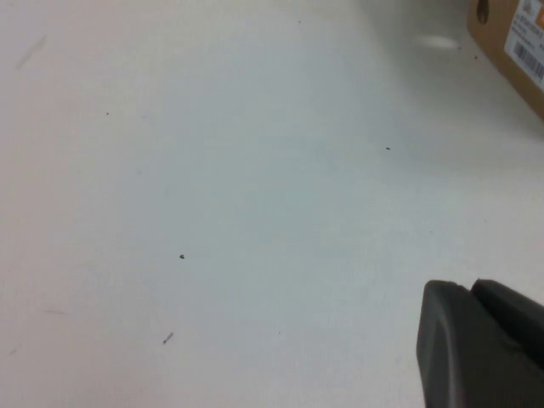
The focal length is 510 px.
farther object (pixel column 37, row 45 | pixel column 53, row 331)	Pixel column 37, row 45.
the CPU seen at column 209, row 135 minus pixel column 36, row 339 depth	Not in view.
the white barcode label or pixel column 58, row 359 in front	Pixel column 58, row 359.
